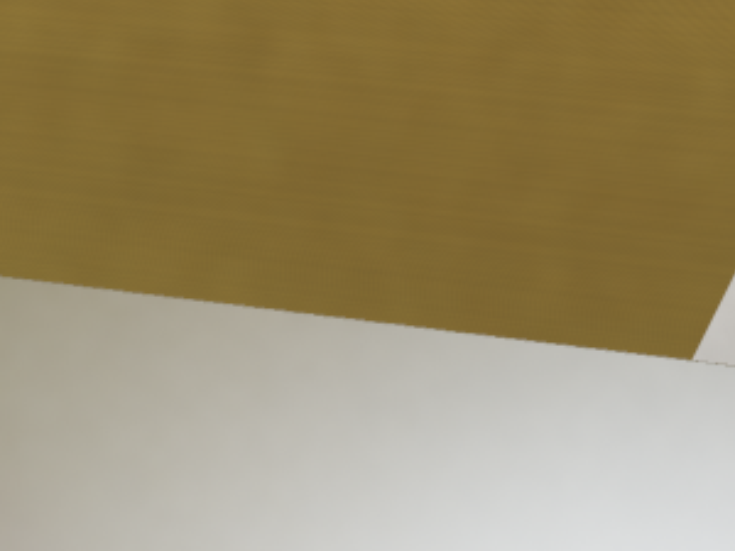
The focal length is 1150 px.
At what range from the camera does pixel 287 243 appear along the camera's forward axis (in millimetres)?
755

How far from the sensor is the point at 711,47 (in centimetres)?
61.0

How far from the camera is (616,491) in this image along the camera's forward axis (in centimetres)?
25.1

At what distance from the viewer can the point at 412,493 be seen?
0.25 m

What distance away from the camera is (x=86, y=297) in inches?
10.88

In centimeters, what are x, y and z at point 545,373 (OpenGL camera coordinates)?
(4.0, -2.3, -27.0)

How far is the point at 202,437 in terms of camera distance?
25.3 cm

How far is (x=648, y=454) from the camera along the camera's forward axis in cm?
25.8

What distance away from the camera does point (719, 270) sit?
73.3 cm

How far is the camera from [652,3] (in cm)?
59.3
